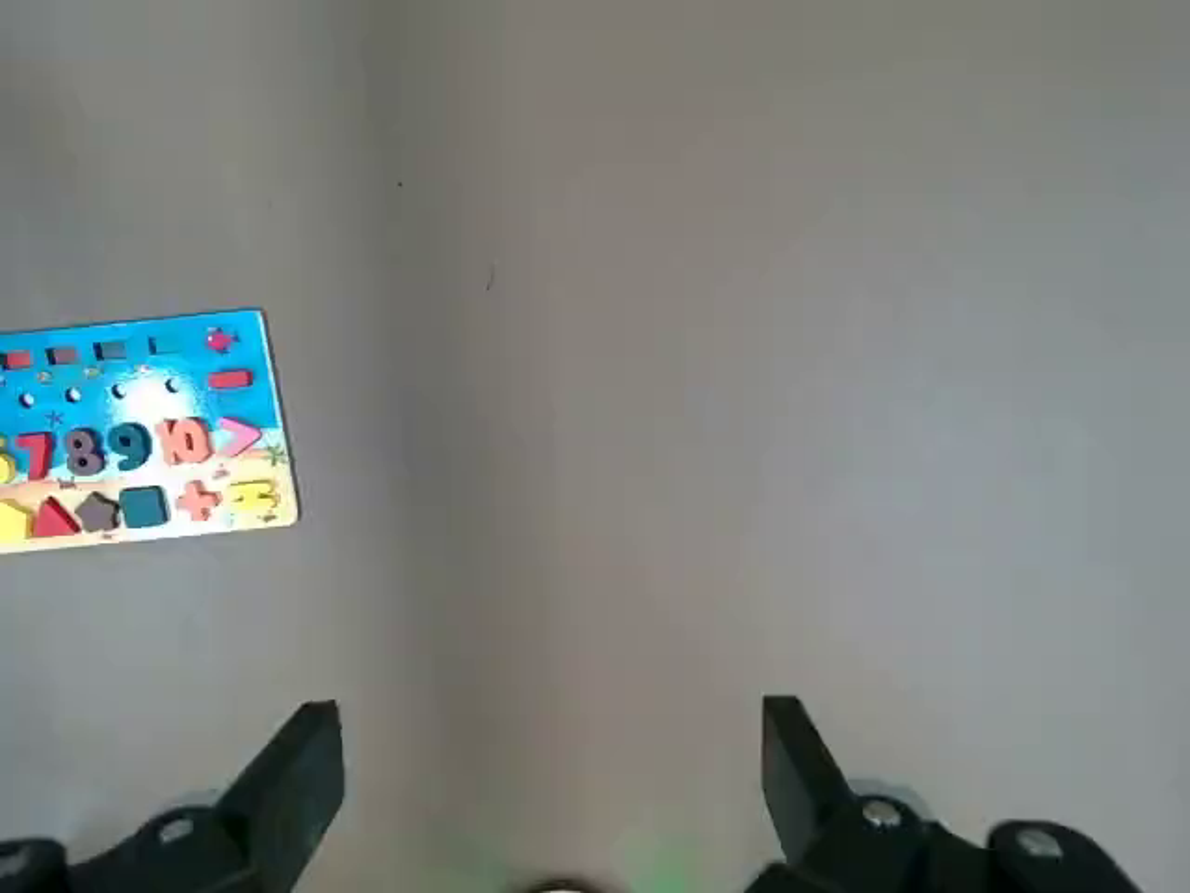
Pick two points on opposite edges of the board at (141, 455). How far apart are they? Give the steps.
Actual size: about 18.0 cm
Endpoints: (129, 322), (150, 539)
Size in the image = sqrt((150 - 129)^2 + (539 - 322)^2) = 218 px
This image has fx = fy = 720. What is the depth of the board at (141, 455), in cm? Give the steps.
Depth = focal length * actual size / size in the image = 720 * 18.0 / 218 = 59.4 cm
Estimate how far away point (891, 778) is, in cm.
64.6
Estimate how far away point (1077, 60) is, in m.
0.532
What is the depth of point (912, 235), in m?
0.557
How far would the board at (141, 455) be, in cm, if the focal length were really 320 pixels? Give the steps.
Depth = focal length * actual size / size in the image = 320 * 18.0 / 218 = 26.4 cm
